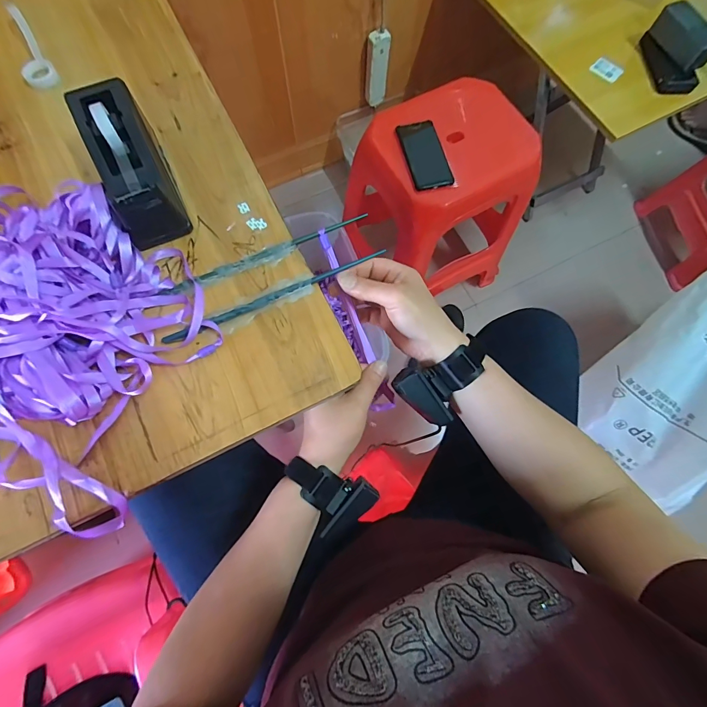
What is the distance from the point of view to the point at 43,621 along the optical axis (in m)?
0.66

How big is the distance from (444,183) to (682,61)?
1.919ft

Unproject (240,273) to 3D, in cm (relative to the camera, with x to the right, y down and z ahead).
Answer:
(-11.7, -8.3, 37.9)

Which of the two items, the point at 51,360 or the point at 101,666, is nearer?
the point at 51,360

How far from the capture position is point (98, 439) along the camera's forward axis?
32.6cm

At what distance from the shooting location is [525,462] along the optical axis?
1.194 feet

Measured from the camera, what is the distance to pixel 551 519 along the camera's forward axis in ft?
1.19

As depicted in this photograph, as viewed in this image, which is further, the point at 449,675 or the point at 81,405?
the point at 81,405

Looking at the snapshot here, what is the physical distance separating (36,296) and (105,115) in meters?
0.18

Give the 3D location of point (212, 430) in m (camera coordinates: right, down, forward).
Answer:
(-0.128, 0.070, 0.334)

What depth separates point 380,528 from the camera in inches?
17.49

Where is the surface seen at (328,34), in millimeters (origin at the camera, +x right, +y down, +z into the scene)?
(-63, -810, 931)

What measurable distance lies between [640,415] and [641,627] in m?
0.80

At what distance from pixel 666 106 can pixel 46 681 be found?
166.7 cm

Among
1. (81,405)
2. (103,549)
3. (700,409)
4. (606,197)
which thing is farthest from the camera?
(606,197)

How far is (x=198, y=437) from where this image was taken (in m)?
0.33

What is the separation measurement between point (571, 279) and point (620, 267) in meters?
0.21

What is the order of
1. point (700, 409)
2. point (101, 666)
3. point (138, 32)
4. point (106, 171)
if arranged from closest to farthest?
point (106, 171), point (138, 32), point (101, 666), point (700, 409)

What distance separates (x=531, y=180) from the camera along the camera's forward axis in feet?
2.58

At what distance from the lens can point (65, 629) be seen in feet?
2.16

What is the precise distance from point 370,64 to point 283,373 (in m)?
1.06

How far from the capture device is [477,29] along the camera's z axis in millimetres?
1097

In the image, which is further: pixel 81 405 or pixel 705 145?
pixel 705 145
